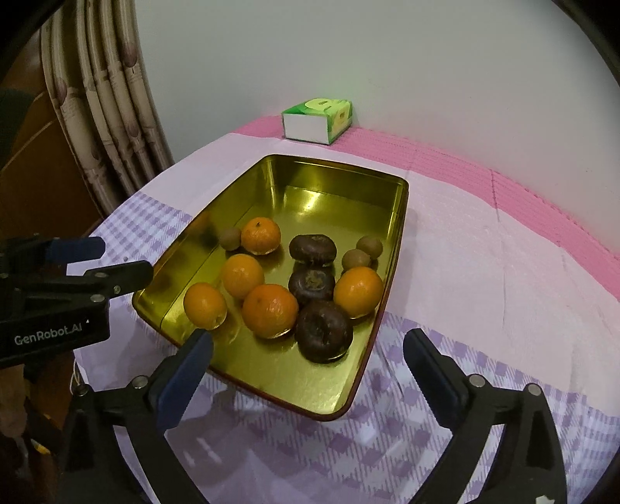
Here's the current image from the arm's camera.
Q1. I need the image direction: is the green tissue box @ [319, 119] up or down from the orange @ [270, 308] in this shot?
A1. up

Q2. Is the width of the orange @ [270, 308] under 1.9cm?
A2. No.

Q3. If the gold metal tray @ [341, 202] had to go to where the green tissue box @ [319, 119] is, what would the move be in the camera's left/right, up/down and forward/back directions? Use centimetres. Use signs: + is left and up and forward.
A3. [1.9, 17.4, 8.3]

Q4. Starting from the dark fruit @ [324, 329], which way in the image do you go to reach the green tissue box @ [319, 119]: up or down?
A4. up

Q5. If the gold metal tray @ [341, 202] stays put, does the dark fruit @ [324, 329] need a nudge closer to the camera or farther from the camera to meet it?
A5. farther

